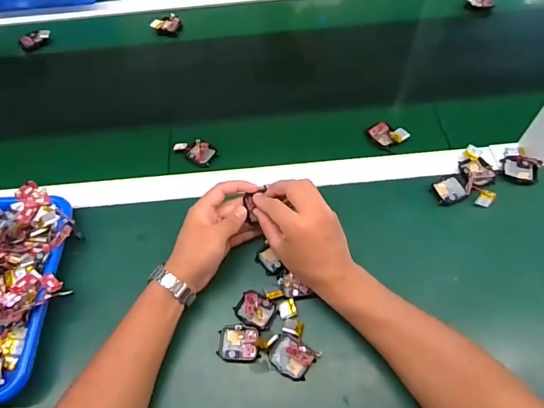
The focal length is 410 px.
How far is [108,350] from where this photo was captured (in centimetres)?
41.1

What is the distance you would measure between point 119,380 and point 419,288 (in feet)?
1.153

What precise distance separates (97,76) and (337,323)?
0.580 m

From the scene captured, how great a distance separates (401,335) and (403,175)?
240mm

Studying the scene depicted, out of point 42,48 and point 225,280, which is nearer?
point 225,280

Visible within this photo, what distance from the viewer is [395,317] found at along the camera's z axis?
40.4 centimetres

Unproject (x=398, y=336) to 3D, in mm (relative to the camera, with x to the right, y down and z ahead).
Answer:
(122, 128, 398)

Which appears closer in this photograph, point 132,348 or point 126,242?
point 132,348

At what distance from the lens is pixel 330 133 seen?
2.893 feet

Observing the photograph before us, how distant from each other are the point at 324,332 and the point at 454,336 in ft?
0.451

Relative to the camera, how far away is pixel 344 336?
45.7 cm

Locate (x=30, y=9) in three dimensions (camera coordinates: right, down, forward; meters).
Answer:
(-0.468, -0.377, 0.799)

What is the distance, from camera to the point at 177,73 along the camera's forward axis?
79.1cm

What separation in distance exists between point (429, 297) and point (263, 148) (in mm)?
492

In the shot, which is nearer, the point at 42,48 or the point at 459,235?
the point at 459,235

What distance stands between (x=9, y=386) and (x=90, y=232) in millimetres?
189

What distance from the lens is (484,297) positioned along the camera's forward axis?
492mm

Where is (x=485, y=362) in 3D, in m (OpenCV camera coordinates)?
(0.191, 0.142, 0.369)

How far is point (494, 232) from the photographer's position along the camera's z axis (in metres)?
0.518

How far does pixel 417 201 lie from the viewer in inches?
21.32

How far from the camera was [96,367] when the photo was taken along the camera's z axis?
40.4 cm

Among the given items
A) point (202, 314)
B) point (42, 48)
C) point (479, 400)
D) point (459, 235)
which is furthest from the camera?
point (42, 48)

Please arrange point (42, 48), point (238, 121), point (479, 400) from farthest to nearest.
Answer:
point (238, 121), point (42, 48), point (479, 400)
